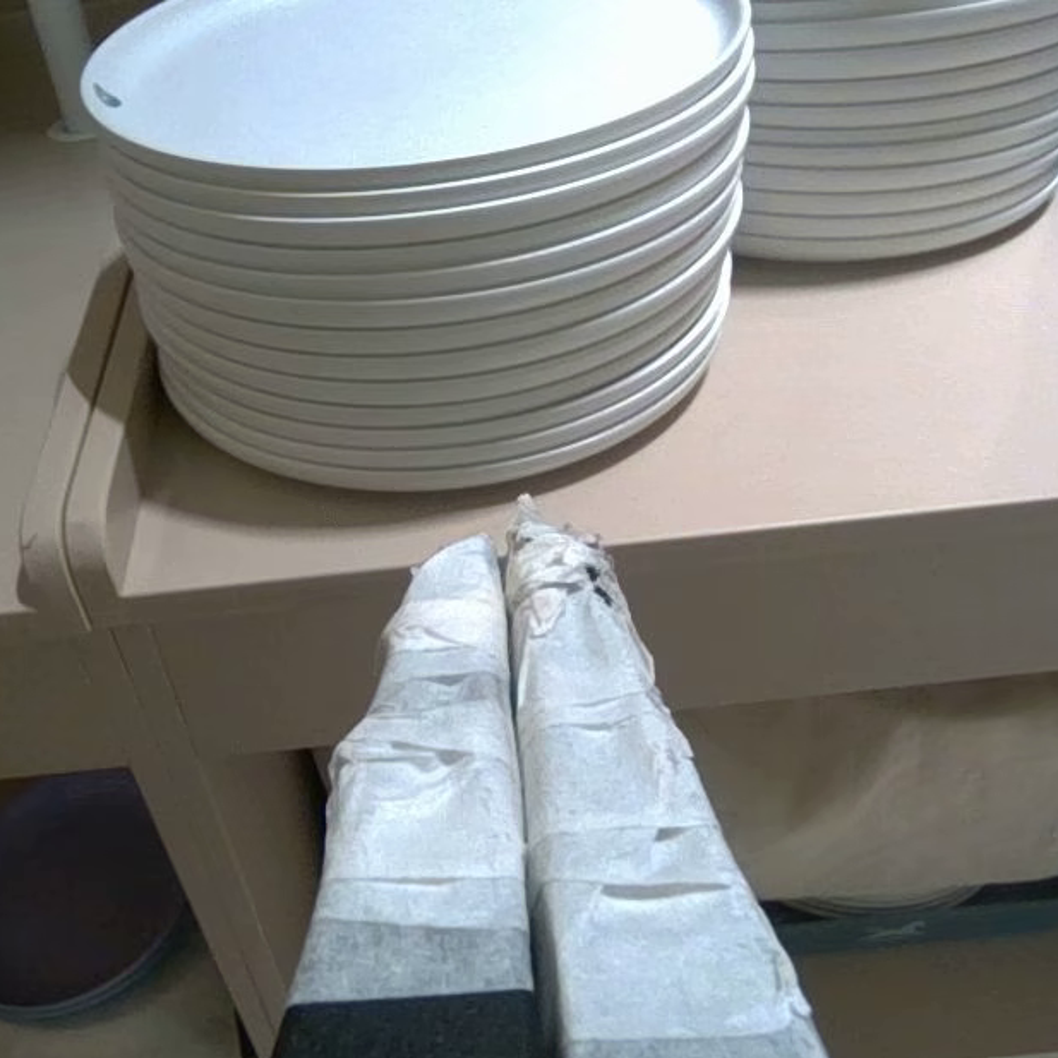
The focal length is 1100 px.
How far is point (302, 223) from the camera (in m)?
0.323
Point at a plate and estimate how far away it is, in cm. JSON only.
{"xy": [259, 91], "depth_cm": 36.5}
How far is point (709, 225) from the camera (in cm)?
37.0
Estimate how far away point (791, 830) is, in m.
0.640
